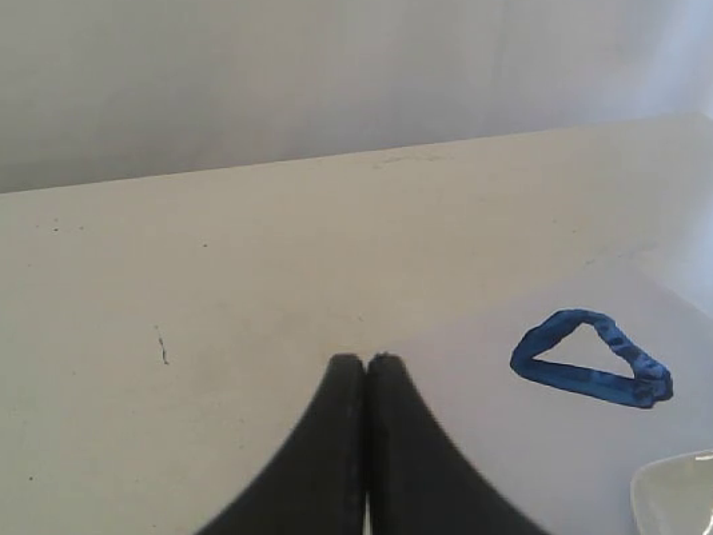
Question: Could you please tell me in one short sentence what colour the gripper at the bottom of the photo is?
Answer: The gripper is black.

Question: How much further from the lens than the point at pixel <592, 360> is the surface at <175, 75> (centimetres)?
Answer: The surface at <175, 75> is 16.4 cm farther back.

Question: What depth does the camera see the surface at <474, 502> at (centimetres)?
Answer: It's about 7.5 cm away.

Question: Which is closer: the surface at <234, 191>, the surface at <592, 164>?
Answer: The surface at <234, 191> is in front.

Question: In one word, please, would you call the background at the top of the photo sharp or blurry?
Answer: Blurry

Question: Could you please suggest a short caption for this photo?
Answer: Gripper above a tabletop

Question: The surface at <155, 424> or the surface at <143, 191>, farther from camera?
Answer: The surface at <143, 191> is more distant.

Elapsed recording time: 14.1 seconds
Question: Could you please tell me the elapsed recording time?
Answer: 14.1 seconds

